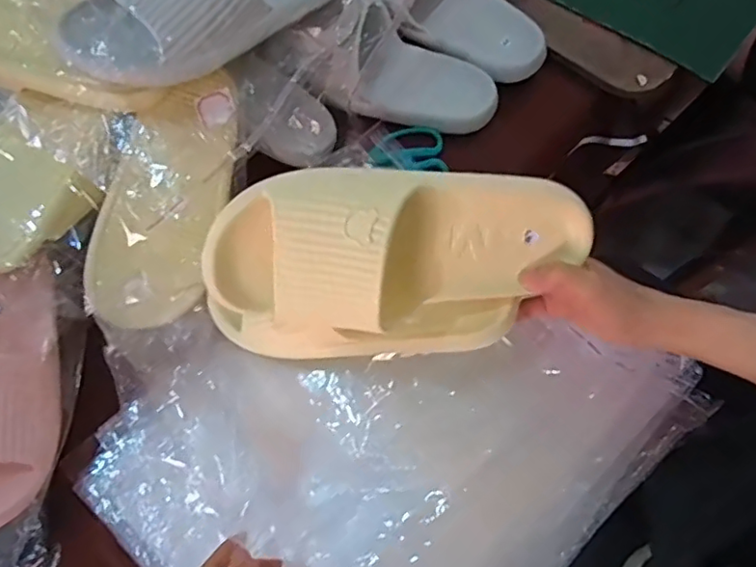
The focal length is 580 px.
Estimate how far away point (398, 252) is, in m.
0.370
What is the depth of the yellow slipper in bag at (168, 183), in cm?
51.0
